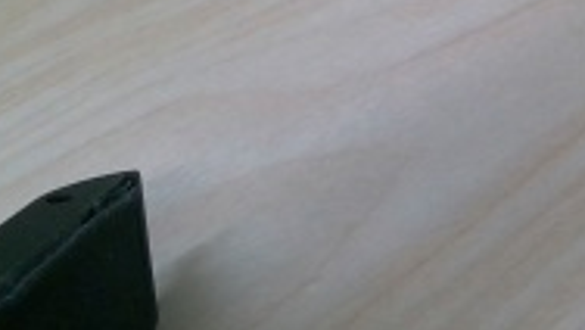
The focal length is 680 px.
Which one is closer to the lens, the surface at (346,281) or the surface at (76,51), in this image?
the surface at (346,281)
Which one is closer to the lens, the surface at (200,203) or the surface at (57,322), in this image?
the surface at (57,322)
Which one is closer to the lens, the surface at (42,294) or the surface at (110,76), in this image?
the surface at (42,294)
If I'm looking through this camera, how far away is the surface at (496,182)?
105 millimeters
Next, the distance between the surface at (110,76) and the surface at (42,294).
58 millimeters
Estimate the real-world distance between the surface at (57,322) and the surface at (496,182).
66 millimeters
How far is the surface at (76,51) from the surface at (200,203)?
37 millimeters
